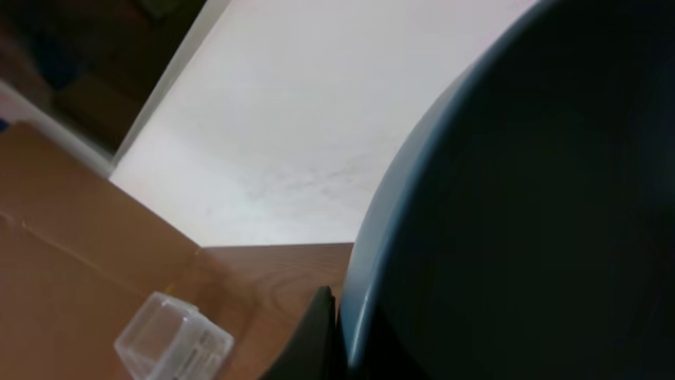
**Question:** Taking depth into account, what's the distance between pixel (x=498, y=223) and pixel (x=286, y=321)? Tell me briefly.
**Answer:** Straight line: 497 millimetres.

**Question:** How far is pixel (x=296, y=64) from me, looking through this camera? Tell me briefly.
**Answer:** It's about 320 millimetres away.

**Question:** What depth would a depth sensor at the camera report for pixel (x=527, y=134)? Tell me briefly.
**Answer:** Approximately 112 millimetres.

